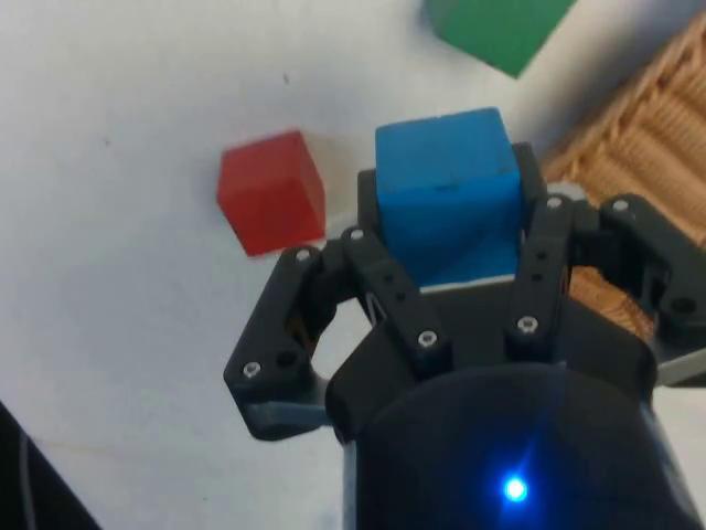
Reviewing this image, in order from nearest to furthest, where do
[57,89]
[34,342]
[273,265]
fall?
[57,89], [273,265], [34,342]

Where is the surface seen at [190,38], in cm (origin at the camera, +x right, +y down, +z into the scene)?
(-8.8, -12.7, 36.0)

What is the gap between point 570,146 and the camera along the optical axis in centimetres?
36.0

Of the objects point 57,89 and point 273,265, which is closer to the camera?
point 57,89

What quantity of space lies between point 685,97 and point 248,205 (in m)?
0.253

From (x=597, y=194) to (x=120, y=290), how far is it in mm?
329

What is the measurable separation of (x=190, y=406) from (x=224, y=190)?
0.265m

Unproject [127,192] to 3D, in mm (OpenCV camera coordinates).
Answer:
(-143, -53, 425)

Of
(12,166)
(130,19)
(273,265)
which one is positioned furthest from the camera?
(273,265)

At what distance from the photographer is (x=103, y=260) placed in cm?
46.1

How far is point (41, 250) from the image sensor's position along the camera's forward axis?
0.453 meters

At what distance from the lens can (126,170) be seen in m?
0.413

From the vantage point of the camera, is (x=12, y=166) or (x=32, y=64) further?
(x=12, y=166)

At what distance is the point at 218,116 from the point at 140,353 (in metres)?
0.222

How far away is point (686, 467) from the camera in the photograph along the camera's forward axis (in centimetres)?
66.9

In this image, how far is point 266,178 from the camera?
368 mm

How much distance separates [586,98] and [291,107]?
0.172m

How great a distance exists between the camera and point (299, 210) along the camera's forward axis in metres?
0.377

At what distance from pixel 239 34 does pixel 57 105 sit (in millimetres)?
114

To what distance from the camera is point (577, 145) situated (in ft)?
1.147

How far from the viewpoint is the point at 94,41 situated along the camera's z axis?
0.359 meters

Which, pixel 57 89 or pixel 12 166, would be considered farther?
pixel 12 166

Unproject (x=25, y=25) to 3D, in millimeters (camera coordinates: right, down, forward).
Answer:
(-172, -131, 352)
